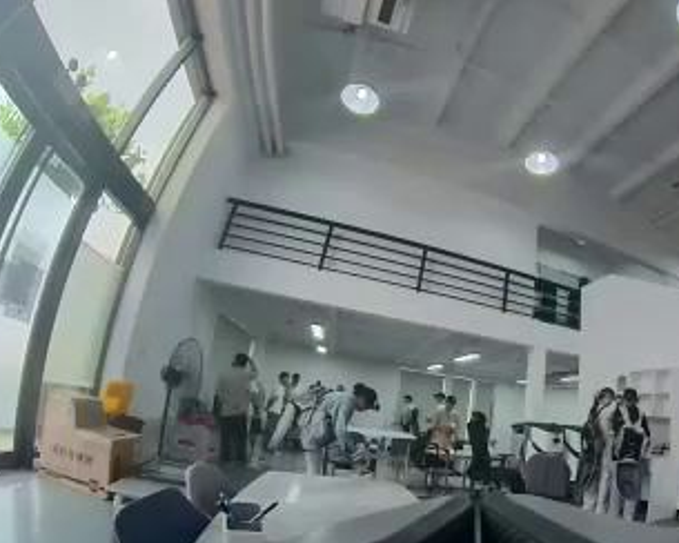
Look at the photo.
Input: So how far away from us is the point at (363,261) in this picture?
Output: The point at (363,261) sits about 5114 millimetres away.
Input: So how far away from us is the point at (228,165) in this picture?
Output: The point at (228,165) sits about 5011 millimetres away.
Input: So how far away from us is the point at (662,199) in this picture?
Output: The point at (662,199) sits about 4696 millimetres away.
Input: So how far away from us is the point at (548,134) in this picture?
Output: The point at (548,134) sits about 5011 millimetres away.
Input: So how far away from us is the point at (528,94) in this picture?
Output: The point at (528,94) sits about 4548 millimetres away.
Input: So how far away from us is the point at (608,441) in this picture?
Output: The point at (608,441) sits about 2633 millimetres away.
